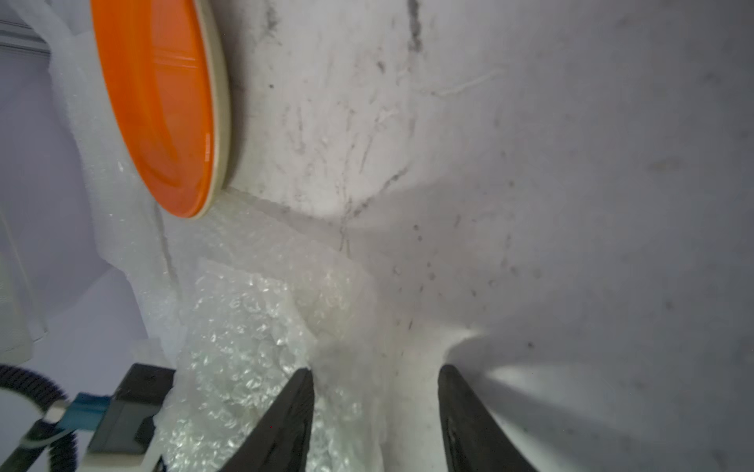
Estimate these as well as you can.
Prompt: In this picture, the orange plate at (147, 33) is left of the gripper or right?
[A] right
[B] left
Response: B

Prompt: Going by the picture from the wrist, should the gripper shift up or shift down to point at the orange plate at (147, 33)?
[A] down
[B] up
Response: B

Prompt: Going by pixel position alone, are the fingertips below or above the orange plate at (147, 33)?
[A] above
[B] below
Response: B

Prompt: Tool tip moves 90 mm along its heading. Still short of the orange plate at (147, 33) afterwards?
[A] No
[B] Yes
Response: B

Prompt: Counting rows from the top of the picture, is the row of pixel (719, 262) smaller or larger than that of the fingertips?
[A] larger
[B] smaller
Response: B

